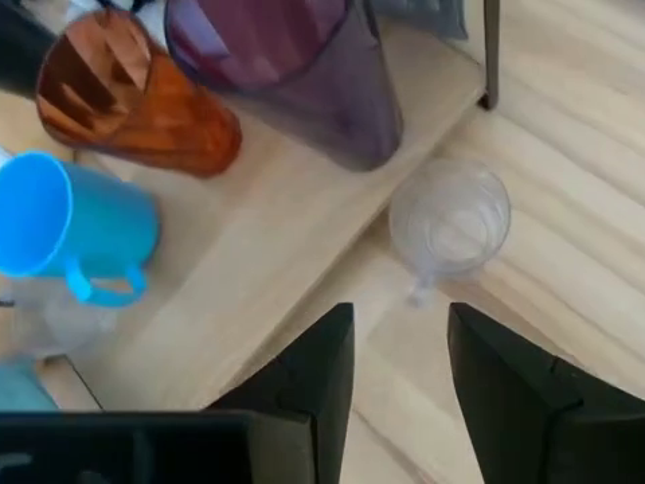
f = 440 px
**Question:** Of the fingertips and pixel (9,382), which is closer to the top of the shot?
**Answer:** The fingertips are nearer the top of the shot than pixel (9,382).

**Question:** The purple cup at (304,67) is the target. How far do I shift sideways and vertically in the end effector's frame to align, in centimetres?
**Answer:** It's 3.5 cm to the left and 6.1 cm up.

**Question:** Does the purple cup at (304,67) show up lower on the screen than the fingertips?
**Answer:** No.

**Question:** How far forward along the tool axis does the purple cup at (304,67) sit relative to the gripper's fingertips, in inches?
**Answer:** Looks like 3.5 in.

